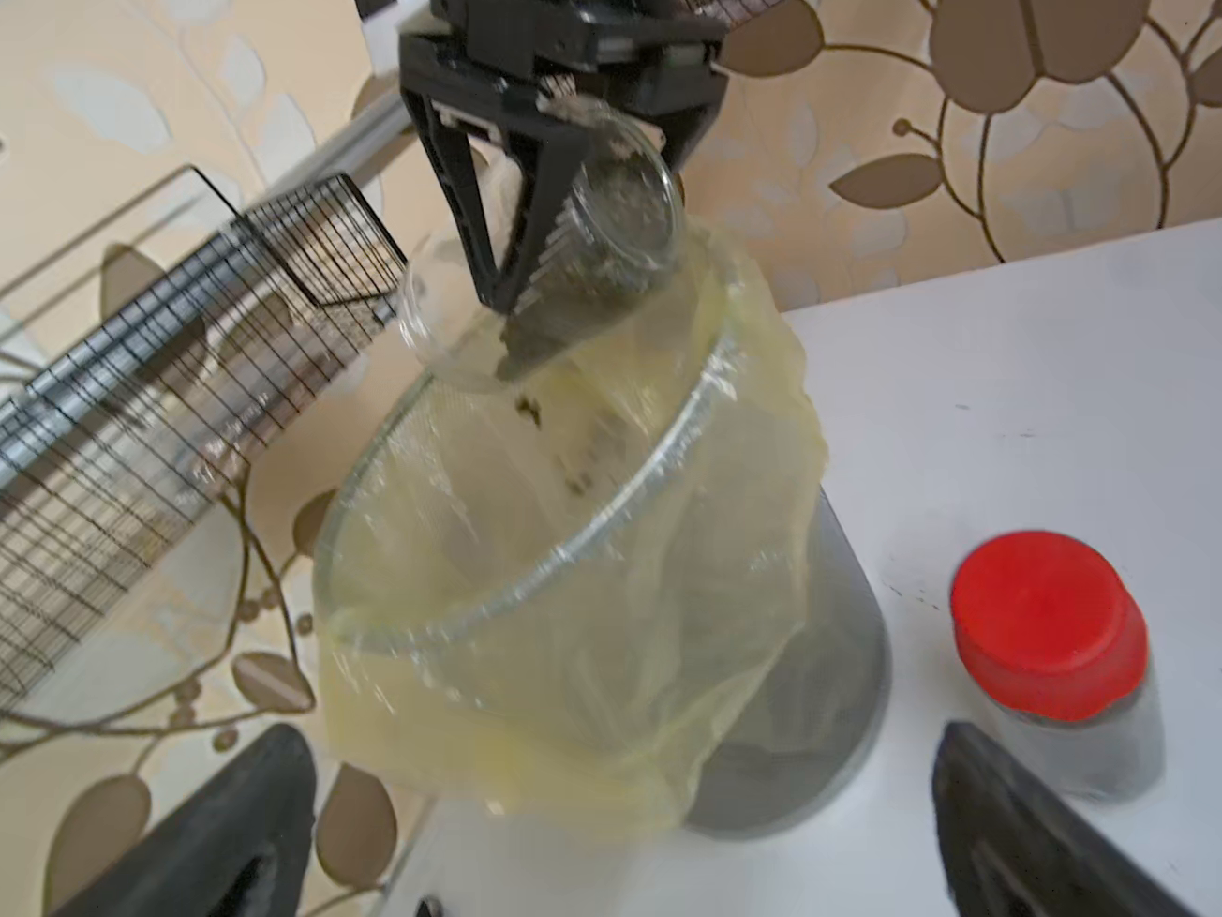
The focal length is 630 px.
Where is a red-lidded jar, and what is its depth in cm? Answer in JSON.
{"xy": [1052, 638], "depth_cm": 25.2}
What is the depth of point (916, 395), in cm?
54.7
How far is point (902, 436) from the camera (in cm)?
52.4
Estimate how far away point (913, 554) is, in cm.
45.0
